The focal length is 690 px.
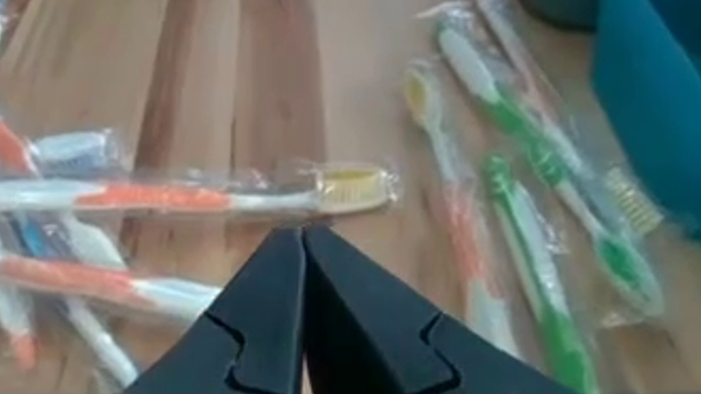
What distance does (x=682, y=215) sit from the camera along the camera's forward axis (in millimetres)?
278

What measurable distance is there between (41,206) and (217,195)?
69 mm

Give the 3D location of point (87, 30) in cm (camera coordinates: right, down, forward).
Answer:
(-15.0, -9.4, 36.8)

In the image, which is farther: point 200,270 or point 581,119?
point 581,119

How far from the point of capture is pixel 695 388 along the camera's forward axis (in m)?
0.24

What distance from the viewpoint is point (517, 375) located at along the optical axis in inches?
2.60

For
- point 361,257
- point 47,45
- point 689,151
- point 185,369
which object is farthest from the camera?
point 47,45

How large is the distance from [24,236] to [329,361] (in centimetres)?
19.6

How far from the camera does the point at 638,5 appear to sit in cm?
28.0

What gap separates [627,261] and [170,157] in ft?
0.61

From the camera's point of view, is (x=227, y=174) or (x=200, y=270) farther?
(x=227, y=174)

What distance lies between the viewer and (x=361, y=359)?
2.88 inches

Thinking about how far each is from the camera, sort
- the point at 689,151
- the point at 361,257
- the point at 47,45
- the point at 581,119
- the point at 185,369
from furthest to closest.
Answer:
the point at 47,45
the point at 581,119
the point at 689,151
the point at 361,257
the point at 185,369

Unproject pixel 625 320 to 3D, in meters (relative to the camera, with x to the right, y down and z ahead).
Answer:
(0.090, 0.040, 0.249)

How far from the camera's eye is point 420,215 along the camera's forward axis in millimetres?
285

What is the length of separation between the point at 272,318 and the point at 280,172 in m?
0.23

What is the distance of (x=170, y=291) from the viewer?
0.24 m

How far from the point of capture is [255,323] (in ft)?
0.24

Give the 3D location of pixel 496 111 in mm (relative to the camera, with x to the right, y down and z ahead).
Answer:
(64, -39, 320)

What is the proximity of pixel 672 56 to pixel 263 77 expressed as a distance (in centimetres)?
17.9

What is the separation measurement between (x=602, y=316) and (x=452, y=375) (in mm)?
202

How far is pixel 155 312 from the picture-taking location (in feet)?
0.78

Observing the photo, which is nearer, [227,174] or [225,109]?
[227,174]
